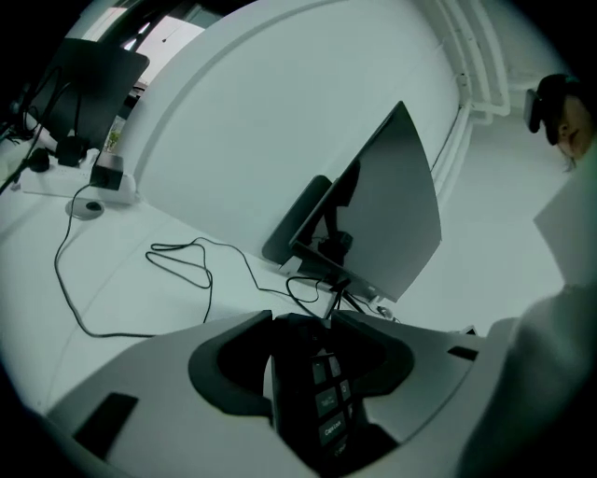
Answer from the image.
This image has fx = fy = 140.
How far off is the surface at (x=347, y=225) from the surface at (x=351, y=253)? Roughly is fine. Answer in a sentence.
The surface at (x=351, y=253) and the surface at (x=347, y=225) are 3 in apart.

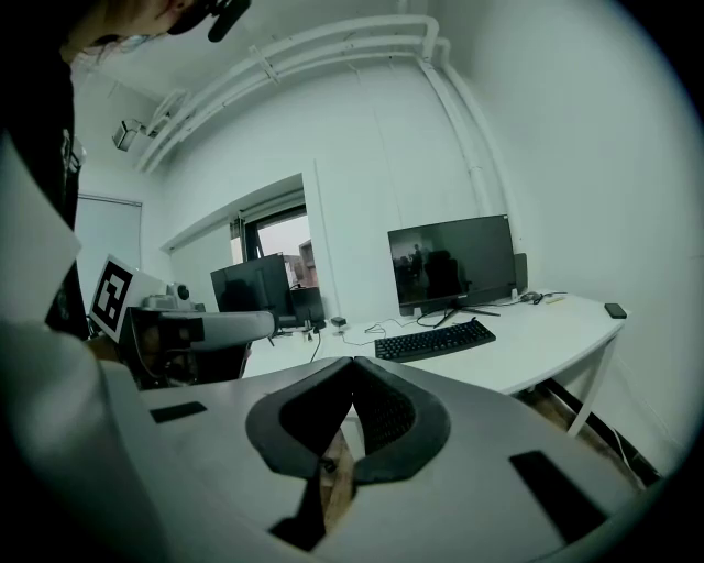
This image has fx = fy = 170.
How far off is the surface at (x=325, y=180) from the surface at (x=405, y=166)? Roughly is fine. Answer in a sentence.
The surface at (x=405, y=166) and the surface at (x=325, y=180) are 21 in apart.

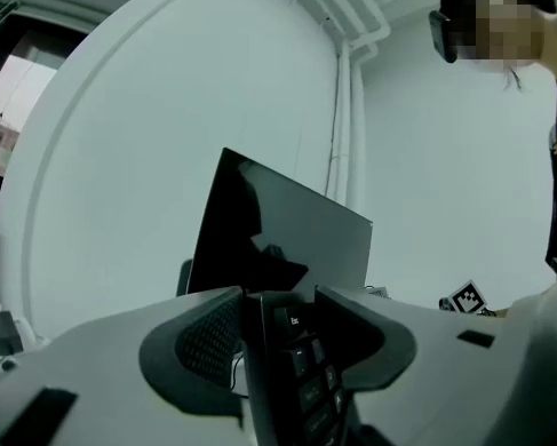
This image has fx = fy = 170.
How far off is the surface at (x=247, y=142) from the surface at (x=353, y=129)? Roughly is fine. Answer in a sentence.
The surface at (x=353, y=129) and the surface at (x=247, y=142) are 34 in apart.

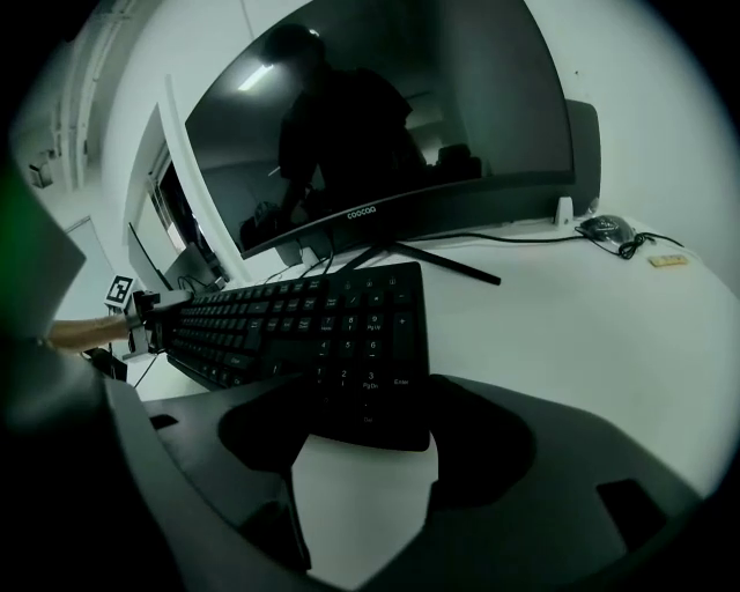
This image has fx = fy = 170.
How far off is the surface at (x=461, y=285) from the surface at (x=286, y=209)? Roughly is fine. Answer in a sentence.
The surface at (x=286, y=209) and the surface at (x=461, y=285) are 12 in apart.

